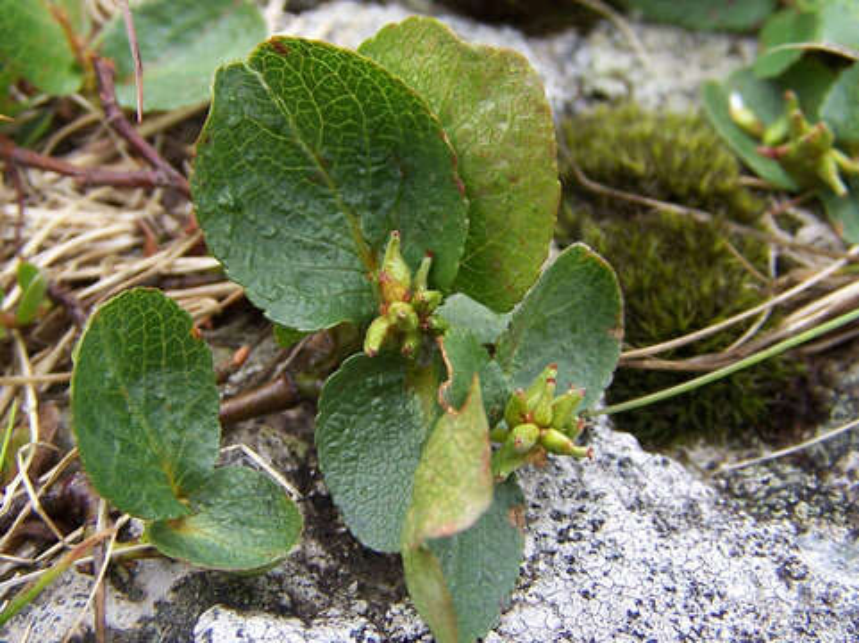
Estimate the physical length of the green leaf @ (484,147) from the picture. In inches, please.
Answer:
About 0.8 in
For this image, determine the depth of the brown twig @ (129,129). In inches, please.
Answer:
About 4.3 in
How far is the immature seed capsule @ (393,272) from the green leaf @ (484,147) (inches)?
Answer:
About 0.4 in
